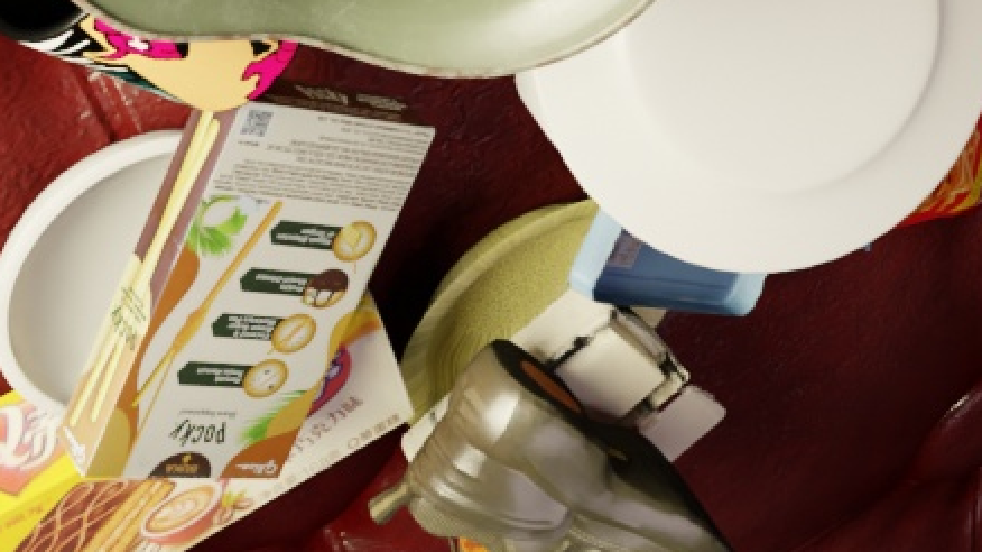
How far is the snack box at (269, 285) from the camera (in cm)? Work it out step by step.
Edges: (335, 90), (161, 474)
Physical size ≈ 18.5 cm
Size in pixels = sqrt((335 - 161)^2 + (474 - 90)^2) = 422 px
Focal length ≈ 2060 px
Distance = focal length * physical size / size in pixels = 2060 * 18.5 / 422 = 90.3 cm
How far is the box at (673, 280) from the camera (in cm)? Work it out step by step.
Edges: (580, 247), (751, 312)
Physical size ≈ 9.8 cm
Size in pixels = sqrt((751 - 580)^2 + (312 - 247)^2) = 183 px
Distance = focal length * physical size / size in pixels = 2060 * 9.8 / 183 = 110.3 cm
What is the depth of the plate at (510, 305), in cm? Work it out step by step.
Edges: (401, 371), (596, 205)
Physical size ≈ 14.0 cm
Size in pixels = sqrt((596 - 401)^2 + (371 - 205)^2) = 256 px
Distance = focal length * physical size / size in pixels = 2060 * 14.0 / 256 = 112.7 cm
